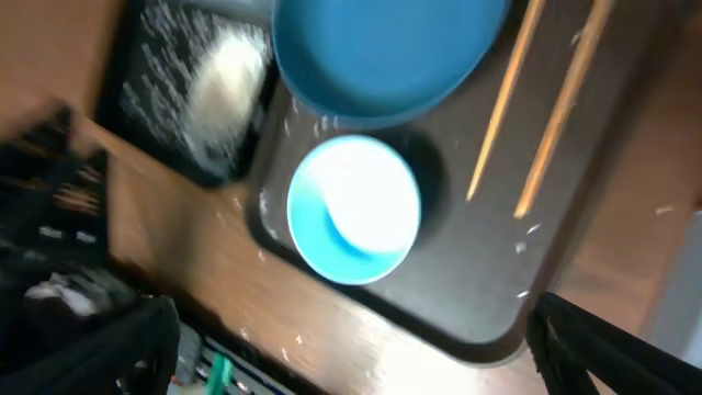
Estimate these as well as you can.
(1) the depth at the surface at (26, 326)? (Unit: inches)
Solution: About 13 inches
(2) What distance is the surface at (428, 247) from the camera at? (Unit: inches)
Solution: About 12 inches
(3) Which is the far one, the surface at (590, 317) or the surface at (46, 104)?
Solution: The surface at (46, 104)
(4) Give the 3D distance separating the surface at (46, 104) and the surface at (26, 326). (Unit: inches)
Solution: About 16 inches
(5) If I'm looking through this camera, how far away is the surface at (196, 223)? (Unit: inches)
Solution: About 17 inches
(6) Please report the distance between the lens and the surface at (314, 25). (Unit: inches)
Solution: About 13 inches
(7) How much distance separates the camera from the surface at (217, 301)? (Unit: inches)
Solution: About 16 inches
